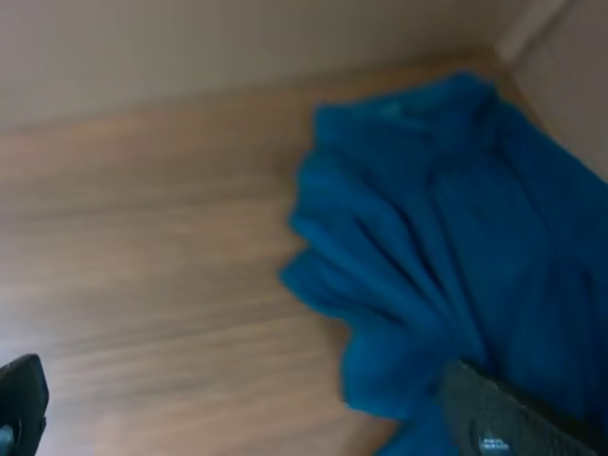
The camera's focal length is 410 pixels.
side shift to align with the crumpled medium-blue shirt seen at (459, 241) (cm): 18.0 right
axial distance tip to the crumpled medium-blue shirt seen at (459, 241) (cm): 25.0
